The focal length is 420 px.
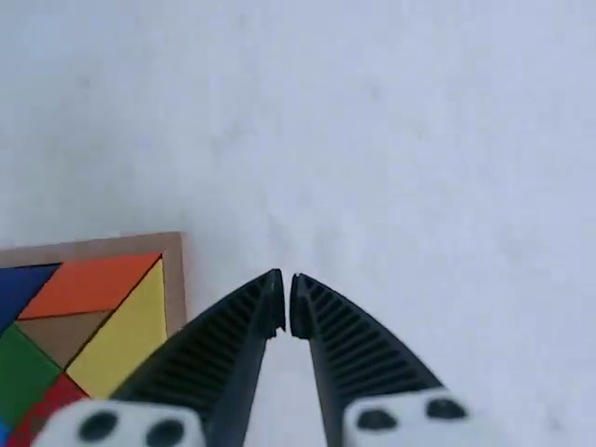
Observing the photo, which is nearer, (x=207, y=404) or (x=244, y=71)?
(x=207, y=404)

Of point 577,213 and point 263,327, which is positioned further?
point 577,213

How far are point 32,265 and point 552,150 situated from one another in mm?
253

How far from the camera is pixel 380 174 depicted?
0.663 ft

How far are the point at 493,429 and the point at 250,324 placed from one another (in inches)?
2.26

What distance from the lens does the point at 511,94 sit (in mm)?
203

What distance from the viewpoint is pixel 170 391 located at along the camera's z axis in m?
0.082

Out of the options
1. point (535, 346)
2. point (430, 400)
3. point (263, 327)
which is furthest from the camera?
point (535, 346)

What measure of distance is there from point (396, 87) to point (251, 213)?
0.307 feet

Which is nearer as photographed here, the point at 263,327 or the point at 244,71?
the point at 263,327

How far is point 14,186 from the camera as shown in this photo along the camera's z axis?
0.699 feet

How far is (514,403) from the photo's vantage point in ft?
0.631

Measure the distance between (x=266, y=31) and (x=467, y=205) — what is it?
0.429 ft

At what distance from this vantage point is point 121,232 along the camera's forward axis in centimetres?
20.6

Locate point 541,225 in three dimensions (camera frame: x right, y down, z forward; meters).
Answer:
(0.110, 0.001, 0.198)

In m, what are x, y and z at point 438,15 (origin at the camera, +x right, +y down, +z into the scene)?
(0.064, -0.102, 0.207)

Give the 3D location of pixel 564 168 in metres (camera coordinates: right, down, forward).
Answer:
(0.121, -0.026, 0.199)

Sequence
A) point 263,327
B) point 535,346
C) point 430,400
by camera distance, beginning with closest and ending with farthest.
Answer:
point 430,400, point 263,327, point 535,346

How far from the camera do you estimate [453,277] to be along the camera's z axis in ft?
0.644

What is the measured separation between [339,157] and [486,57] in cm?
8.6

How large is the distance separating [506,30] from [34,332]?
266 millimetres

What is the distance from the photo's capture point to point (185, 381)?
0.085 m

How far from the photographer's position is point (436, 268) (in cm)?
19.7
